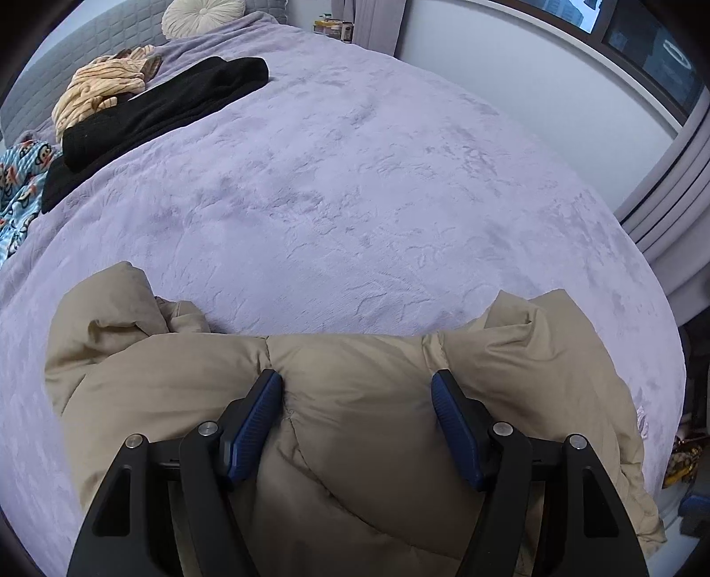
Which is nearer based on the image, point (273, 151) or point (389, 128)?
point (273, 151)

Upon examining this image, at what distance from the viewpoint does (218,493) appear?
47 millimetres

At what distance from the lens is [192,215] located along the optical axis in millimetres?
223

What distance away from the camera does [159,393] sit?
96mm

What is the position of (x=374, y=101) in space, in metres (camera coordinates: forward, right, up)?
(0.346, 0.028, 0.317)

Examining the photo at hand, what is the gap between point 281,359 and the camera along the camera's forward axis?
0.422 ft

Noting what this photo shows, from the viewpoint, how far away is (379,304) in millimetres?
193

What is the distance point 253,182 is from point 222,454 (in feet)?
0.82

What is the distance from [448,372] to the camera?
111 mm

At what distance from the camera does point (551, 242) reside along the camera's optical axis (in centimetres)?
25.0

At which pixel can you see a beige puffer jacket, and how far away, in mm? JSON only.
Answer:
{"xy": [355, 426], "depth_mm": 106}

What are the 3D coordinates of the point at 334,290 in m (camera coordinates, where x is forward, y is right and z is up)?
(0.196, -0.016, 0.009)

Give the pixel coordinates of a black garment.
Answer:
[155,106]

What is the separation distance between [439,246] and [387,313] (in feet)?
0.27

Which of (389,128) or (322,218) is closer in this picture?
(322,218)

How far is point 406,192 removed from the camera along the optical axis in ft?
0.82

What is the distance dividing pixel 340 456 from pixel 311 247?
15.8 centimetres

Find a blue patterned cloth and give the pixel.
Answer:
(22, 173)

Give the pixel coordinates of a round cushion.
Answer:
[202,16]

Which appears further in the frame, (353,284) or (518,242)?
(518,242)

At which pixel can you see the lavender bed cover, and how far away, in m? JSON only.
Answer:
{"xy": [355, 187], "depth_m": 0.245}

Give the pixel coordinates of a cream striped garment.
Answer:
(102, 89)

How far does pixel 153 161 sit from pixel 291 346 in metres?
0.35
